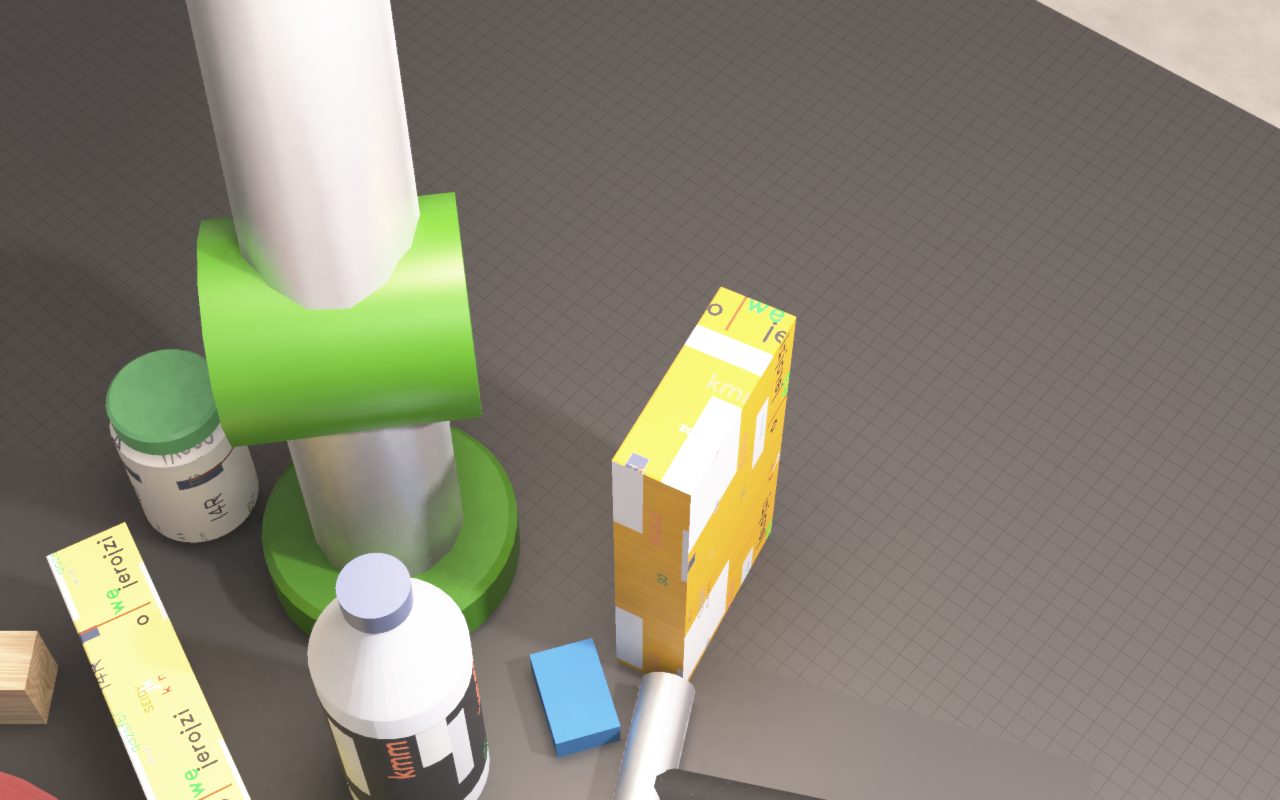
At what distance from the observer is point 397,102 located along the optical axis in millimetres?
695

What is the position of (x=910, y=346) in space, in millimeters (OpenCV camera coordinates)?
(152, -30, 1005)

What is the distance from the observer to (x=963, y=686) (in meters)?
0.885

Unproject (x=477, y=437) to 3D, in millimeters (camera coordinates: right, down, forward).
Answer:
(-88, 20, 970)

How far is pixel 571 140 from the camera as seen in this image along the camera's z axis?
43.12 inches

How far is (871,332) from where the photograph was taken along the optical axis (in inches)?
39.80

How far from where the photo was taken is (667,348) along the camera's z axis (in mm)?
1004

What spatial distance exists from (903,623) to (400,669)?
0.950 ft

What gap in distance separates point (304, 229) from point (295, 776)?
299 mm

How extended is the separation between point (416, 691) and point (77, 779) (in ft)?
0.727

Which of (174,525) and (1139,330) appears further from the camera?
(1139,330)

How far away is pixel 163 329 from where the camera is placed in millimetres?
1012

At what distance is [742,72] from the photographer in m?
1.129

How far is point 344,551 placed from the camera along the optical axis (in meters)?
0.861

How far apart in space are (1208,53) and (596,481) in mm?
1302

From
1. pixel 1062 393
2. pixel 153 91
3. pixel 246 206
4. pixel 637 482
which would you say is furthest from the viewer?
pixel 153 91

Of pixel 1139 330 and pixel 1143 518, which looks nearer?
pixel 1143 518

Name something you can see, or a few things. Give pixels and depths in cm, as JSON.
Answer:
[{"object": "block", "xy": [575, 698], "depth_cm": 86.3}, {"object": "jar", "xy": [179, 447], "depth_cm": 85.9}]
